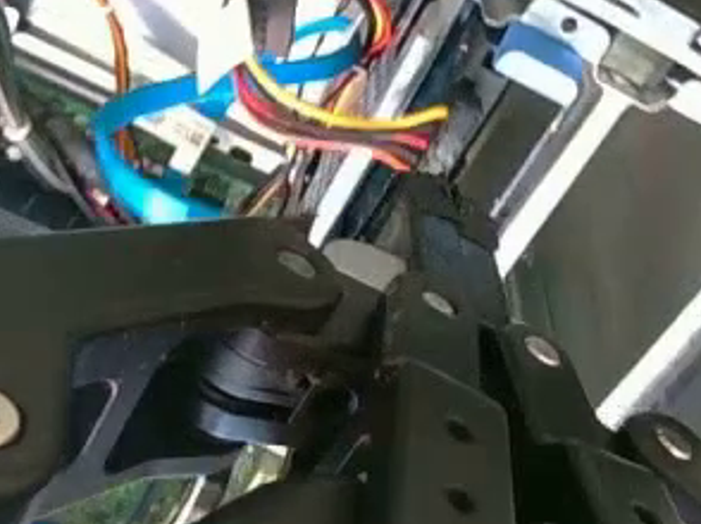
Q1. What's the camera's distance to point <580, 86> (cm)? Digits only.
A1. 18.4

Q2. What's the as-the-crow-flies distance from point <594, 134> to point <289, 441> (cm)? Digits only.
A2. 11.7

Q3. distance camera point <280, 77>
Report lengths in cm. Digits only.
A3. 24.1

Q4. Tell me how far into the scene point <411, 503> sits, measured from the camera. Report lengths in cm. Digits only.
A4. 7.8

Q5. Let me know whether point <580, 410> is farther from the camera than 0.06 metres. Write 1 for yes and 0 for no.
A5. 1

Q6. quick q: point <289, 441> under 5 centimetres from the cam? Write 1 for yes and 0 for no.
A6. 0

